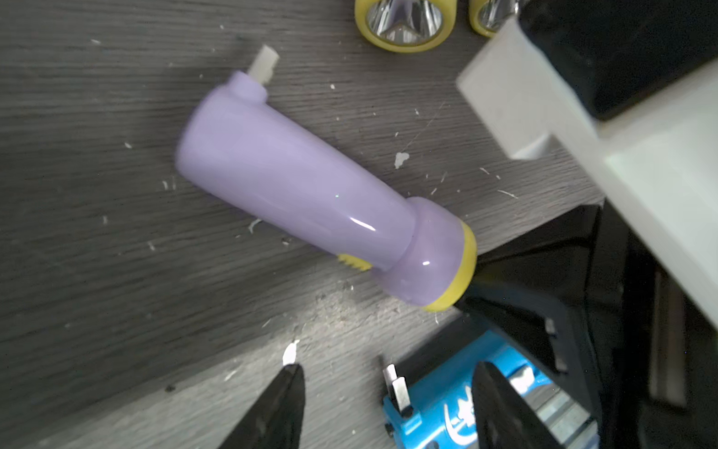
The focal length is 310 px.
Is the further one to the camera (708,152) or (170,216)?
(170,216)

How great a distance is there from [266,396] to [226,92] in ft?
0.279

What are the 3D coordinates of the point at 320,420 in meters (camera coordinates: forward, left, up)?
(0.154, 0.018, -0.087)

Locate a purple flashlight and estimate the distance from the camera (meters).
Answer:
(307, 192), 0.107 meters

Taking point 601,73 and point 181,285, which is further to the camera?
point 181,285

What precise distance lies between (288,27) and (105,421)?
158 mm

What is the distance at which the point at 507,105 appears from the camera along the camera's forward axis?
0.236 feet

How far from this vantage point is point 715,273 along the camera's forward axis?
0.197 feet

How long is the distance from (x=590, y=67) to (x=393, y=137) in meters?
0.109

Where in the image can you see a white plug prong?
(265, 63)

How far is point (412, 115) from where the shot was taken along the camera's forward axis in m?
0.166

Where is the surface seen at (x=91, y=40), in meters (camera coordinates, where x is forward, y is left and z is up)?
(0.109, 0.090, 0.059)

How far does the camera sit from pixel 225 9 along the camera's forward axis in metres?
0.124

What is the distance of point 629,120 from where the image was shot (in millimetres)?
57

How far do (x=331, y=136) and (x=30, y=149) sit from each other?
10.1cm

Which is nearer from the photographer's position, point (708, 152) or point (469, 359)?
point (708, 152)

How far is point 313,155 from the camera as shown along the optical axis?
109mm

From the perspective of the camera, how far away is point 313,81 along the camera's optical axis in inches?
5.55

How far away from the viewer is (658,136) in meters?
0.058
